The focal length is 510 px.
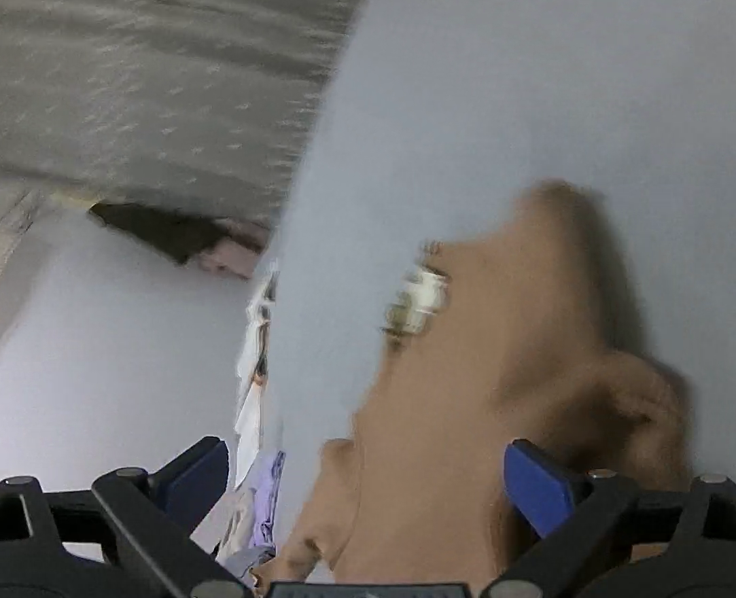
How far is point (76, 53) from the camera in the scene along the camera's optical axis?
209.3 cm

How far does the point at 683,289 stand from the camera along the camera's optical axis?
0.592 ft

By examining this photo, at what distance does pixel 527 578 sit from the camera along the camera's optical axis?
0.059 metres

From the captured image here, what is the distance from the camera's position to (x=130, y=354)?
7.602ft

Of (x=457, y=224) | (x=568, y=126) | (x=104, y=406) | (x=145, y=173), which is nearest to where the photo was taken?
(x=568, y=126)

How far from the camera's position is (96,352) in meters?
2.249

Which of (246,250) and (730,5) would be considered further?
(246,250)

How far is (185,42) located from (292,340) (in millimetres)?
1902

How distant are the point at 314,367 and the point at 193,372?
1.838 metres

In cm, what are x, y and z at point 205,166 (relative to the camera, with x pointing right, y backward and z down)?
(-89.1, -264.6, -73.9)

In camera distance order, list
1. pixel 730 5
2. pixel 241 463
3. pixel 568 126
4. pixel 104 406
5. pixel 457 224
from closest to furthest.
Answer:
pixel 730 5
pixel 568 126
pixel 457 224
pixel 241 463
pixel 104 406

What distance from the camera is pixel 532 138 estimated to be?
0.324 m

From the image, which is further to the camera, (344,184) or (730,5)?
(344,184)

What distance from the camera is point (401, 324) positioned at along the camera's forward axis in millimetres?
429

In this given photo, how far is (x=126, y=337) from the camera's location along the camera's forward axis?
7.786ft

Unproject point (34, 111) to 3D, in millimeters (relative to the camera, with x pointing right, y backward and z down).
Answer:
(-1873, -2282, -1085)

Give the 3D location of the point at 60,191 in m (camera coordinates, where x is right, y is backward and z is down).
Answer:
(-1.878, -2.663, -0.680)

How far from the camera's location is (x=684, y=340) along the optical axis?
175 millimetres

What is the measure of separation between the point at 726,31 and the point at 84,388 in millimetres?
2500

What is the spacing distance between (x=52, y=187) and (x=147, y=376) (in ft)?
4.663

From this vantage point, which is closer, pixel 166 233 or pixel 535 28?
pixel 535 28

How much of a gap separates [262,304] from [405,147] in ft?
3.200

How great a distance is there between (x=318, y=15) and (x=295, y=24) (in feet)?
0.384
